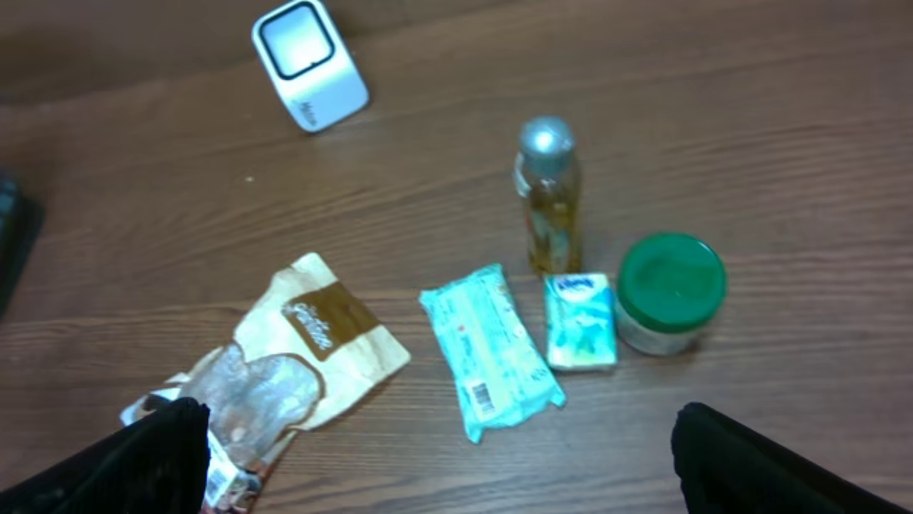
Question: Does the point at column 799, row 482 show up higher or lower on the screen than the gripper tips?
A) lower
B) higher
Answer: A

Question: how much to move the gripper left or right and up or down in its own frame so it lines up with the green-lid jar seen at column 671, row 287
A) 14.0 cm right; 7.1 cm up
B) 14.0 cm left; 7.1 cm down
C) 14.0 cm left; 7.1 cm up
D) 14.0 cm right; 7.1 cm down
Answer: D

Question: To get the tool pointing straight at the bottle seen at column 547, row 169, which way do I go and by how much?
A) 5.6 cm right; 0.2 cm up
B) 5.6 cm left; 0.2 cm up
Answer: A

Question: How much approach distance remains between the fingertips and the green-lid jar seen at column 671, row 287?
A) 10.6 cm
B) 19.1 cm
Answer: B

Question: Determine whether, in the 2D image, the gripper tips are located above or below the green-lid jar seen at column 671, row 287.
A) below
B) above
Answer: A

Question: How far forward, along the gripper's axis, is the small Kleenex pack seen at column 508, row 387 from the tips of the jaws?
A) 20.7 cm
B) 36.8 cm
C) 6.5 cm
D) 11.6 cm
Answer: A

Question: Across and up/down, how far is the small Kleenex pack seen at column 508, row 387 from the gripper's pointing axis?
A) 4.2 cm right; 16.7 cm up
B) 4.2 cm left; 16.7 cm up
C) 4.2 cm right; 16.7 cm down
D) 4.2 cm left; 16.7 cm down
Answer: C

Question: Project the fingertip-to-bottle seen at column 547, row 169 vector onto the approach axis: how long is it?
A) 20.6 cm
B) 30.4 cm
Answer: A

